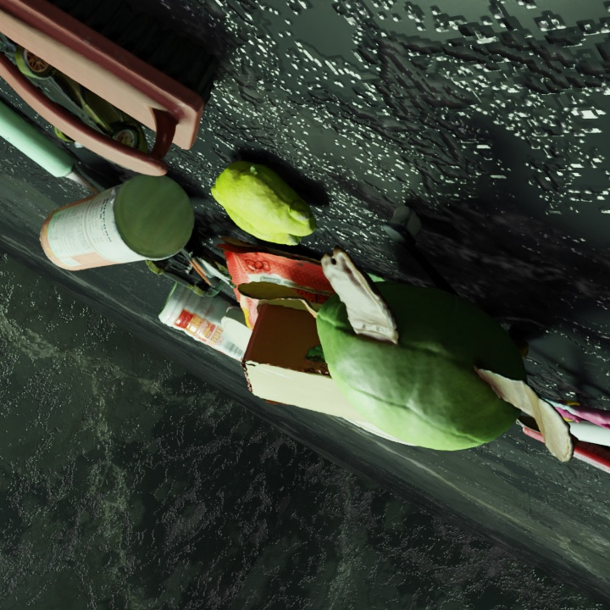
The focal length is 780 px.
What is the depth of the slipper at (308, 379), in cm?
86.5
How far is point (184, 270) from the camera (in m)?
0.801
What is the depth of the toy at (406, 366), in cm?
46.6
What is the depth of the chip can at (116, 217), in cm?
71.9
